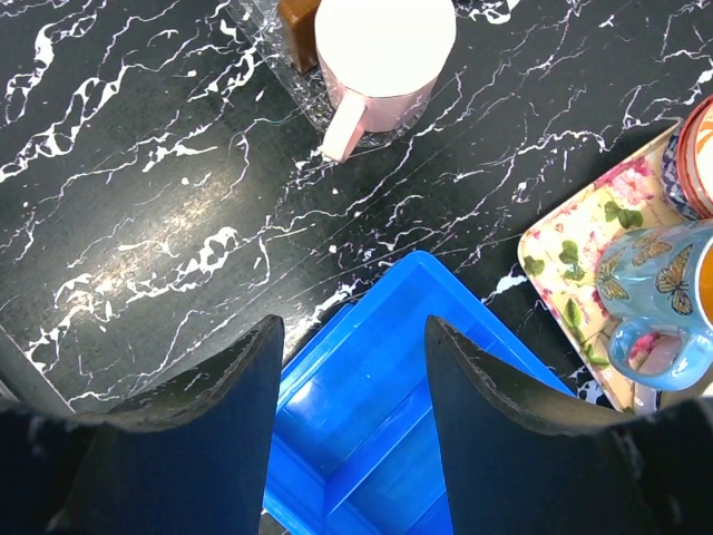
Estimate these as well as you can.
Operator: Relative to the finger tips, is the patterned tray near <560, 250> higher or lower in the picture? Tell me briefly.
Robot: In the picture, the patterned tray near <560, 250> appears higher than the finger tips.
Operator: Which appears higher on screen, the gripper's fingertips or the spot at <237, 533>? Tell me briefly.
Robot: In the picture, the gripper's fingertips appear higher than the spot at <237, 533>.
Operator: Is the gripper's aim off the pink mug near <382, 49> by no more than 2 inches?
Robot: Yep.
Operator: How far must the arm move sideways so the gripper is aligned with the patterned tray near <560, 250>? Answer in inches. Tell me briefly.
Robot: I'd say 6.9 inches to the right.
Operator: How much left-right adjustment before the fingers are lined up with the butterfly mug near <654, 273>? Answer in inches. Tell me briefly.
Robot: 8.1 inches to the right or so.
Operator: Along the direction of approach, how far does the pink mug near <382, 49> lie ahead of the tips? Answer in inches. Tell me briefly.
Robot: About 7.2 inches.
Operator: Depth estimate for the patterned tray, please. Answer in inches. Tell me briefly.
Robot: Looks like 14.9 inches.
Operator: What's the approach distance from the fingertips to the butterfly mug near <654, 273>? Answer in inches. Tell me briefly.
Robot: The butterfly mug near <654, 273>: 4.3 inches.
